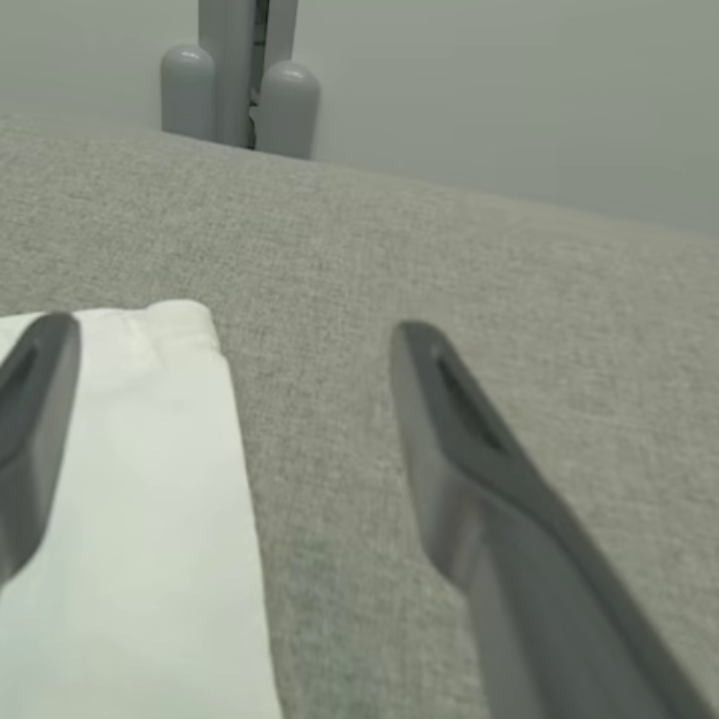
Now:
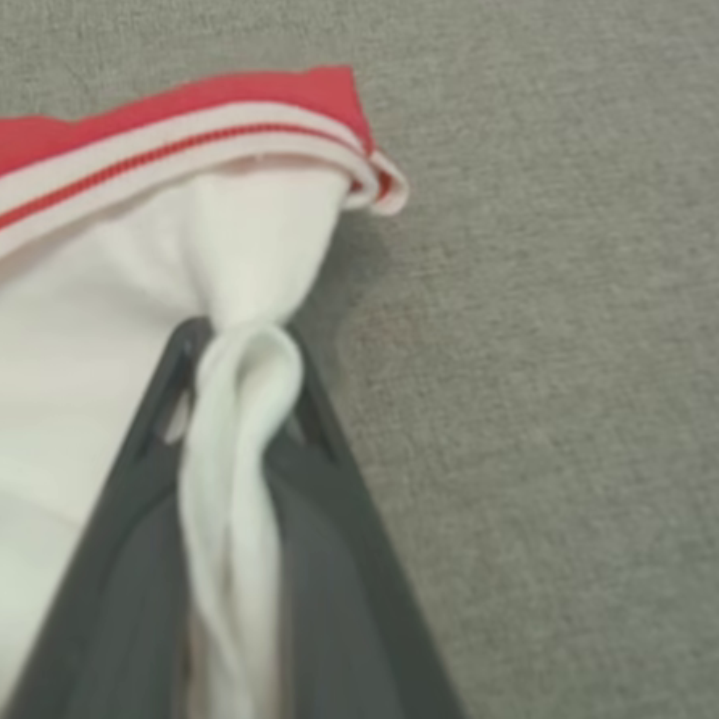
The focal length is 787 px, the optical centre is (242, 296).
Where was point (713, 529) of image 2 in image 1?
out of view
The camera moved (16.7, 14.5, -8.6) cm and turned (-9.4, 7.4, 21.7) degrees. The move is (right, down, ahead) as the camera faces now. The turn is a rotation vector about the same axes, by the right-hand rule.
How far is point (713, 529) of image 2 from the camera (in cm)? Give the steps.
Same point in image 1: out of view, so can't triangulate
Depth ≈ 12.5 cm
